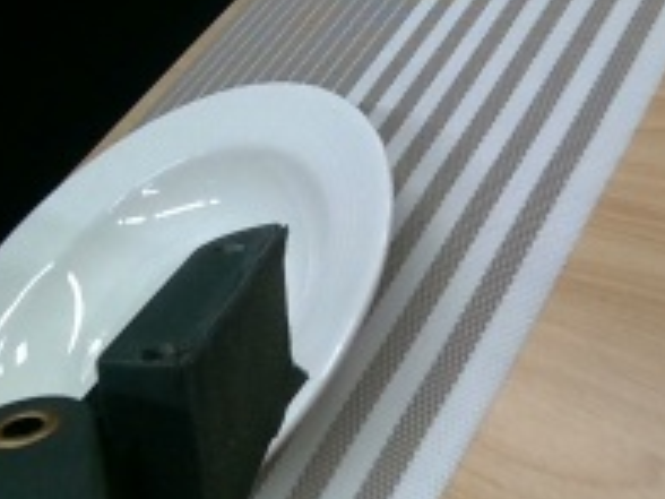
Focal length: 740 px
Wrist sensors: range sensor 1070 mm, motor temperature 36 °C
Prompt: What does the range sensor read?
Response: 1070 mm

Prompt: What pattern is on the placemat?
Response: It has parallel stripes in white and grey-brown.

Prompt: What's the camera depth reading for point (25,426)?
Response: About 7.3 cm from the camera.

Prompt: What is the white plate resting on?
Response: A striped placemat

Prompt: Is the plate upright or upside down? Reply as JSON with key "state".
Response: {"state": "upright"}

